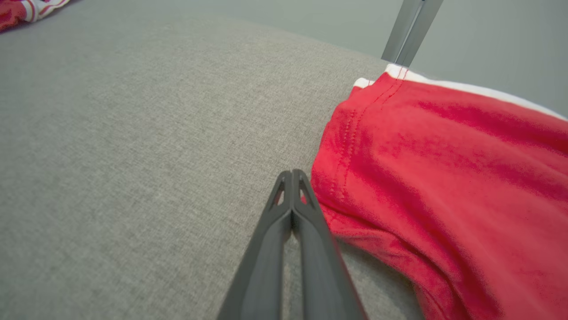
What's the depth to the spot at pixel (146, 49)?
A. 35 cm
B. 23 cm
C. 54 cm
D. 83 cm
B
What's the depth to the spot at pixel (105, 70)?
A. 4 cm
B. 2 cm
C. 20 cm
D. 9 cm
C
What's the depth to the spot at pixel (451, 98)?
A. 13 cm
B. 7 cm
A
